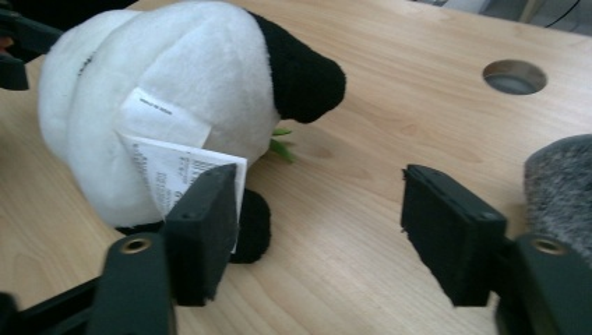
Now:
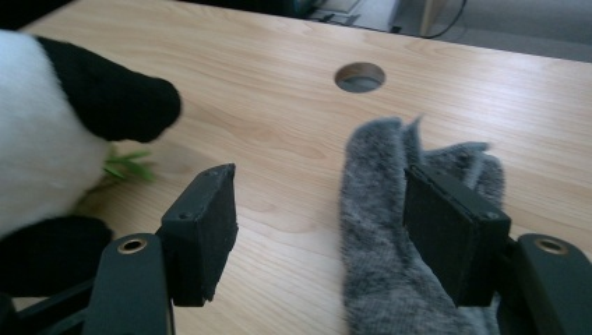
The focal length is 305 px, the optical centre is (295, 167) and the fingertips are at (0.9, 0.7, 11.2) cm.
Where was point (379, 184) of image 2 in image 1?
[585, 205]
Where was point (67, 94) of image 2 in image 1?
[272, 70]
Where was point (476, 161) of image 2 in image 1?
out of view
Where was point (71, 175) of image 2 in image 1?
[257, 149]
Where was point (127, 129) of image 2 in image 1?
[303, 108]
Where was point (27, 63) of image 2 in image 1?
[254, 38]
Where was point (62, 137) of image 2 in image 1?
[263, 112]
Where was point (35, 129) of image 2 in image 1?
[252, 103]
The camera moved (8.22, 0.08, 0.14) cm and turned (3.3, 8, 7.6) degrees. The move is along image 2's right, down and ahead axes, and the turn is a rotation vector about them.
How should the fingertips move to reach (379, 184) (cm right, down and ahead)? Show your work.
Match in image 1: (585, 205)
Lens distortion: small
With the camera's turn undone = (585, 205) rotated by (-3.3, -8, -7.6) degrees = (517, 186)
Disparity in x = 517 - 379 = 138 px
Pixels from centre = 517 - 295 = 222 px
Depth = (focal length * move right - pixels from centre * move ahead) / disparity = (305 * 8.22 - 222 * 0.14) / 138 = (2507.1 - 31.08) / 138 = 2476.02 / 138 = 17.9 cm
Right of the camera = (x - centre x) * depth / focal length = (379 - 295) * 17.9 / 305 = 4.9 cm
Down from the camera = (y - centre y) * depth / focal length = (184 - 167) * 17.9 / 305 = 1.0 cm
Offset = (right, down, depth) - fingertips = (4.9, 1.0, 17.9) - (0.9, 0.7, 11.2) = (4.0, 0.3, 6.7) cm
Between the fingers? no
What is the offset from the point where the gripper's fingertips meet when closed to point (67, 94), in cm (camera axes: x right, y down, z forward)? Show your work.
Match in image 1: (272, 70)
Lens distortion: small
With the camera's turn undone = (272, 70) rotated by (-3.3, -8, -7.6) degrees = (218, 94)
Disparity in x = 218 - 67 = 151 px
Pixels from centre = 218 - 295 = -77 px
Depth = (focal length * move right - pixels from centre * move ahead) / disparity = (305 * 8.22 - (-77) * 0.14) / 151 = (2507.1 - (-10.78)) / 151 = 2517.88 / 151 = 16.7 cm
Right of the camera = (x - centre x) * depth / focal length = (67 - 295) * 16.7 / 305 = -12.5 cm
Down from the camera = (y - centre y) * depth / focal length = (94 - 167) * 16.7 / 305 = -4.0 cm
Offset = (right, down, depth) - fingertips = (-12.5, -4.0, 16.7) - (0.9, 0.7, 11.2) = (-13.4, -4.7, 5.5) cm
Between the fingers? no
